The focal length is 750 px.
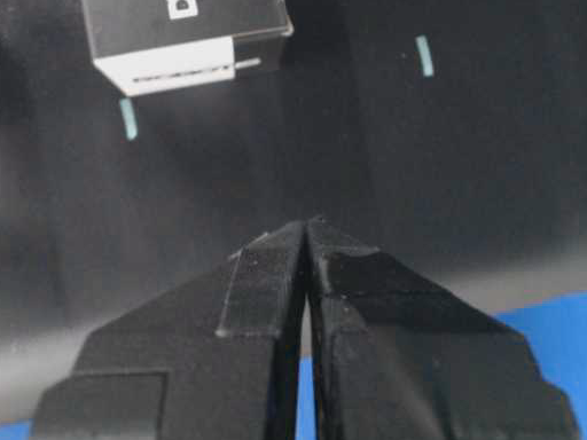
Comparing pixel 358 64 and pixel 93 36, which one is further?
pixel 358 64

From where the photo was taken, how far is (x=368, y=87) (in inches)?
9.22

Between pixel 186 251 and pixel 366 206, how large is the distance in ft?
0.190

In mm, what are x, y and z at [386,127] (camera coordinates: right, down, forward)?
(29, -29, 235)

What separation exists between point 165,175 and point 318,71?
0.057m

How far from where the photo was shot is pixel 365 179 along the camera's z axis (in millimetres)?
234

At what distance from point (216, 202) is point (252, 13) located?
2.71 inches

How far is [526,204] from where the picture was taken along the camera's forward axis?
9.42 inches

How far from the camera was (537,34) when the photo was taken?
238mm

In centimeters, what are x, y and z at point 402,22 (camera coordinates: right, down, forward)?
(3.4, -6.2, 23.5)

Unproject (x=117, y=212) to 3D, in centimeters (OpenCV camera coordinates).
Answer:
(-5.4, -0.2, 22.8)

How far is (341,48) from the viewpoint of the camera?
234 mm

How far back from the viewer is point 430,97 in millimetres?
236

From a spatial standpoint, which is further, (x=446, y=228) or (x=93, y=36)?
(x=446, y=228)

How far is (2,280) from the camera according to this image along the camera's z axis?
0.226 metres

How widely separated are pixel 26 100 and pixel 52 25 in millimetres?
24

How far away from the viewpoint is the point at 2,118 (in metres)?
0.226

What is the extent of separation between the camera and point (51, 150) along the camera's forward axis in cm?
22.7

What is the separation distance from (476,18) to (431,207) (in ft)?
0.201

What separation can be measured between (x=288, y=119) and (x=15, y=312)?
0.336 feet

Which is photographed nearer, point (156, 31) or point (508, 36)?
point (156, 31)
